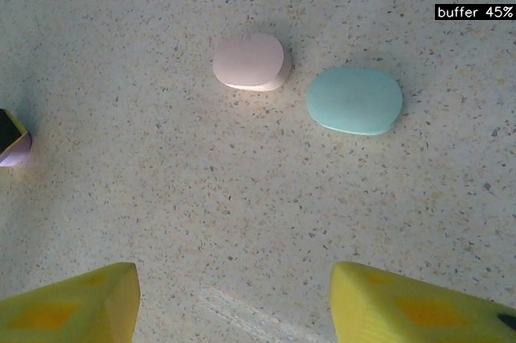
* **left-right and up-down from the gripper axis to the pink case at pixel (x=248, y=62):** right by 1.2 centimeters, up by 1.5 centimeters
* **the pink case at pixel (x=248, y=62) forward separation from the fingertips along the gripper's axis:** 19.2 centimeters
